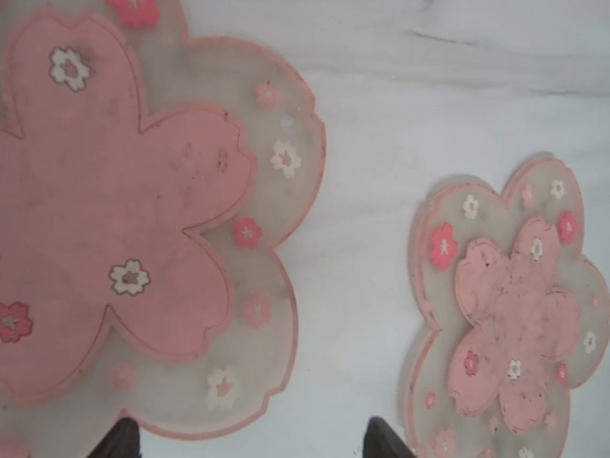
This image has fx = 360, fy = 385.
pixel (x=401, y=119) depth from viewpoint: 6.0 inches
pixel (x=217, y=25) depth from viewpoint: 4.5 inches
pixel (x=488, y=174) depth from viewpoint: 7.1 inches
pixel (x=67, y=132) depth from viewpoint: 3.6 inches
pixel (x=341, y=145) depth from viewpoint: 5.5 inches
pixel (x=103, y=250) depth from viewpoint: 3.8 inches
